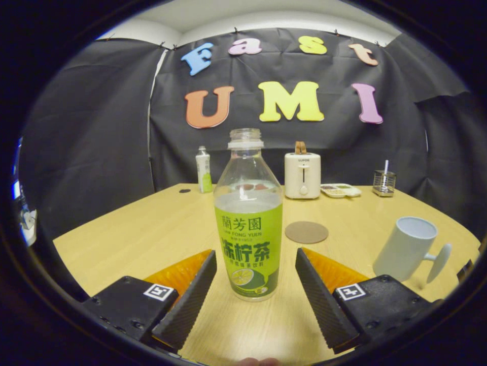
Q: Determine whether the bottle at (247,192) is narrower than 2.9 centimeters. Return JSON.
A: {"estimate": false}
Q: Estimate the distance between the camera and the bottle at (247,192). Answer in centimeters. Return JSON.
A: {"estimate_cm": 11.5}
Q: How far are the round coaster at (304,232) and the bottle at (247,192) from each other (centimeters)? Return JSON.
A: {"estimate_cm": 24.6}
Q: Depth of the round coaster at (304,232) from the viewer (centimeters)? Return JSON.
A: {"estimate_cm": 31.4}
